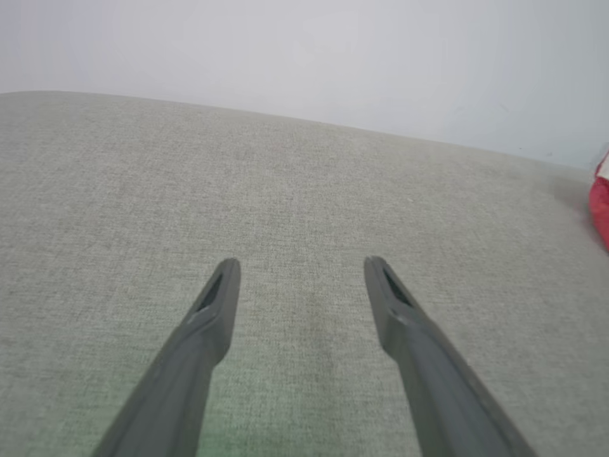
Query: Which has the larger distance to the camera, pixel 292,320 or the plain pale wall @ 305,51?
Result: plain pale wall @ 305,51
Query: Which has the larger distance to the camera, pixel 583,350 or pixel 328,182?
Result: pixel 328,182
Query: Which has the larger distance to the camera, pixel 540,332 or pixel 417,365?
Result: pixel 540,332
Query: Which has the larger distance to the camera, pixel 278,241 or pixel 233,70?
Result: pixel 233,70
Query: I'd like to know the distance between pixel 328,182 and pixel 583,350. Use millimeters.
Result: 190
Query: Distance of pixel 292,320 relative to the plain pale wall @ 305,51, in millimeters?
Result: 461
